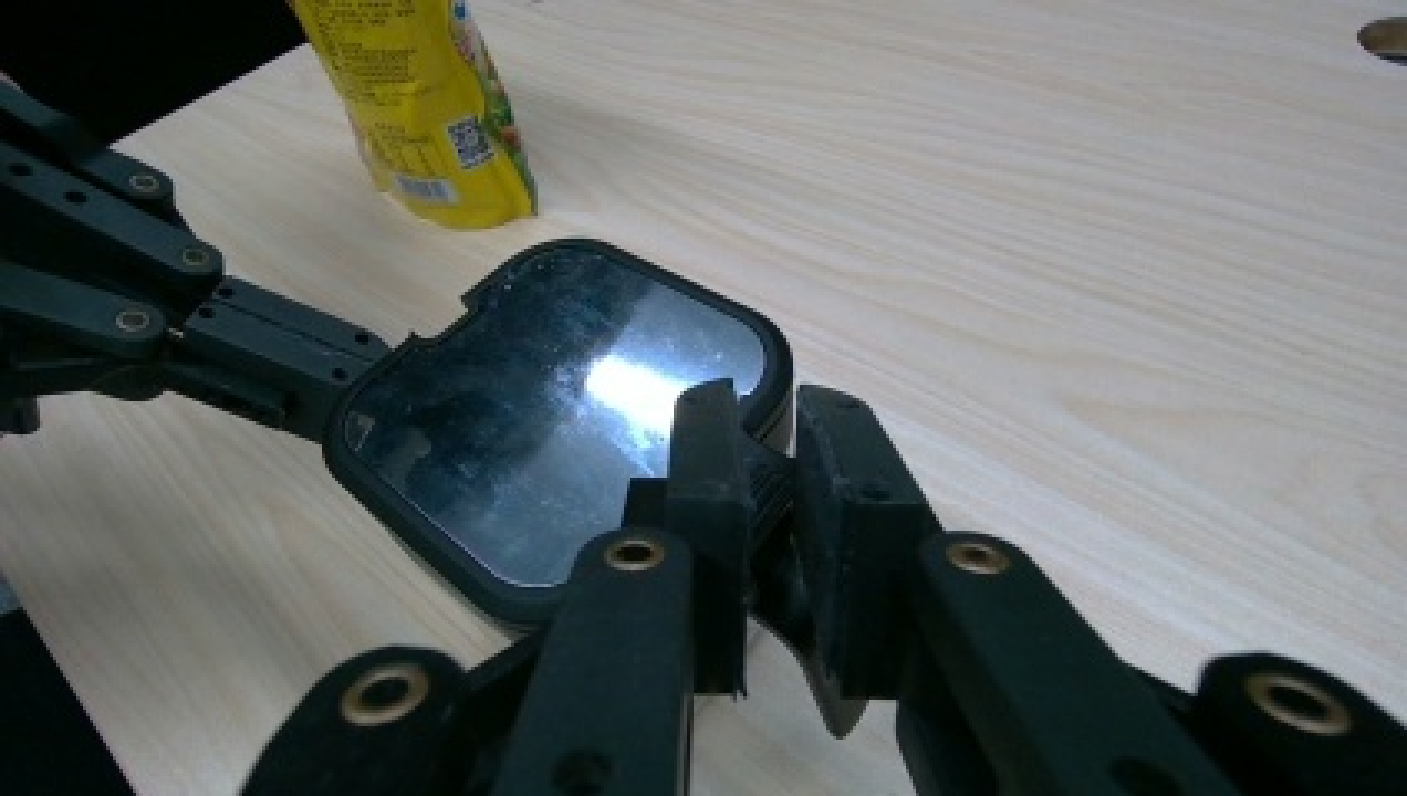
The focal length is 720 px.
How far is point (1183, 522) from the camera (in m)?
0.20
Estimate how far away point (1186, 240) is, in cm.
26.3
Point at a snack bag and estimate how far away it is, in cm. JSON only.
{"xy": [403, 54], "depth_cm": 25.8}
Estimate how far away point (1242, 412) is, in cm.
21.6
